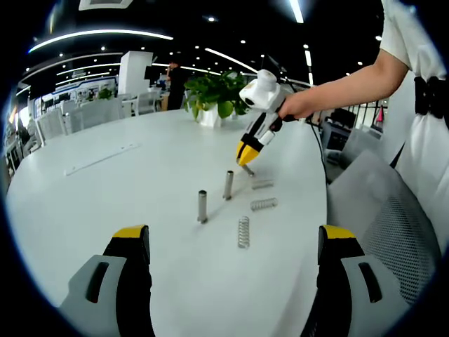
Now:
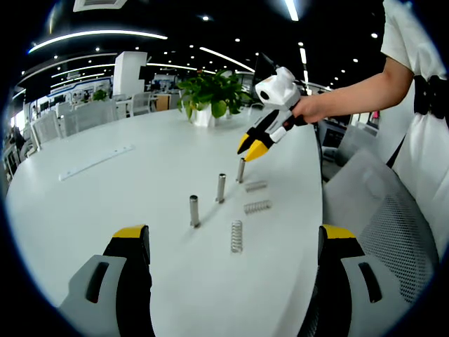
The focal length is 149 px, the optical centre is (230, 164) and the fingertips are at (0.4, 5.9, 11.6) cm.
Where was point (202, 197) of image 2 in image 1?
[211, 193]
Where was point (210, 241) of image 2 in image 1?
[217, 236]
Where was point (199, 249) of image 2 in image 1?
[206, 244]
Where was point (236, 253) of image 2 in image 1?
[242, 249]
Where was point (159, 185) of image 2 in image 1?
[166, 182]
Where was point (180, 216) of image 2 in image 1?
[187, 212]
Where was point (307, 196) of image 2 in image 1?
[312, 195]
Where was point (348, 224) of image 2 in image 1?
[351, 223]
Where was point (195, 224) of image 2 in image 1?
[202, 219]
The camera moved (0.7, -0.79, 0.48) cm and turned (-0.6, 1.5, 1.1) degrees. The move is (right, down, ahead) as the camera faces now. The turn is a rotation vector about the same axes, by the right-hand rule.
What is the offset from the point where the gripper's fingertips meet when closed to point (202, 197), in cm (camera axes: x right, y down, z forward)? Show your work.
In image 1: (211, 193)
Lens distortion: small
Without the rotation = (211, 193) rotated by (0.6, -1.5, -1.1) degrees = (208, 192)
Shift in x = 208 − 202 = 6 px, too small to triangulate
Depth by eye ≈ 27.8 cm
Right of the camera ≈ -5.3 cm
Down from the camera ≈ 6.4 cm
From the fingertips = (right, down, depth) − fingertips = (-5.3, 6.4, 27.8) − (0.4, 5.9, 11.6) = (-5.7, 0.5, 16.2) cm
Between the fingers? no
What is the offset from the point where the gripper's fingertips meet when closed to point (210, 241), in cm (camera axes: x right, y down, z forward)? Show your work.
In image 1: (217, 236)
Lens distortion: small
Without the rotation = (217, 236) rotated by (0.6, -1.5, -1.1) degrees = (215, 235)
Shift in y = 235 − 241 = -6 px, too small to triangulate
Depth by eye ≈ 19.5 cm
Right of the camera ≈ -2.9 cm
Down from the camera ≈ 11.2 cm
From the fingertips = (right, down, depth) − fingertips = (-2.9, 11.2, 19.5) − (0.4, 5.9, 11.6) = (-3.3, 5.3, 7.9) cm
Between the fingers? no
